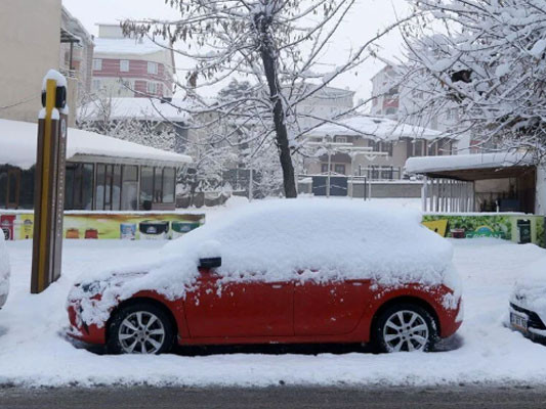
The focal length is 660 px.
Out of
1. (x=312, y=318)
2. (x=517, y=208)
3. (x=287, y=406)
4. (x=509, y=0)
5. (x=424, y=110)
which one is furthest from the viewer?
(x=517, y=208)

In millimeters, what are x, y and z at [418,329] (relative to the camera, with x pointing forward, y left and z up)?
(6714, -1483, -1280)

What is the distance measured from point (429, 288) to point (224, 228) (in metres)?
2.23

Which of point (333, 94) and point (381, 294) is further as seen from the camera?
point (333, 94)

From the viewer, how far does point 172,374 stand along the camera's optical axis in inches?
234

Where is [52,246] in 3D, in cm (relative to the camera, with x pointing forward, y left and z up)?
(988, 330, -64)

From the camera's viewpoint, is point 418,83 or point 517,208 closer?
point 418,83

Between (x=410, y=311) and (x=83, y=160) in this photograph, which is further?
(x=83, y=160)

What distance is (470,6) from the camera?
426 inches

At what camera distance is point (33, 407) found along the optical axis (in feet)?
16.9

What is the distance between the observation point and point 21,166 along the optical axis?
22.2 metres

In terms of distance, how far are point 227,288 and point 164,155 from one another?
22.9 m

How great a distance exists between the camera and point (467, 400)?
17.9 feet

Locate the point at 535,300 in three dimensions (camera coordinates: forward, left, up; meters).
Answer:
(7.10, -2.83, -1.03)

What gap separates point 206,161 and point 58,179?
32.2 meters

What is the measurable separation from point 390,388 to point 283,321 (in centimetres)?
133

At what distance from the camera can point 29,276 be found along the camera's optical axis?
11.7 meters

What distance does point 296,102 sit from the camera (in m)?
12.1

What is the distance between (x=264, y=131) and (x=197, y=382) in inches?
297

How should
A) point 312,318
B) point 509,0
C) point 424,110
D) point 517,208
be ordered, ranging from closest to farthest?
point 312,318 → point 509,0 → point 424,110 → point 517,208

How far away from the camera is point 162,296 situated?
653 cm

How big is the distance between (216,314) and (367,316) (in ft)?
4.98

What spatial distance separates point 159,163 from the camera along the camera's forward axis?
2853 cm
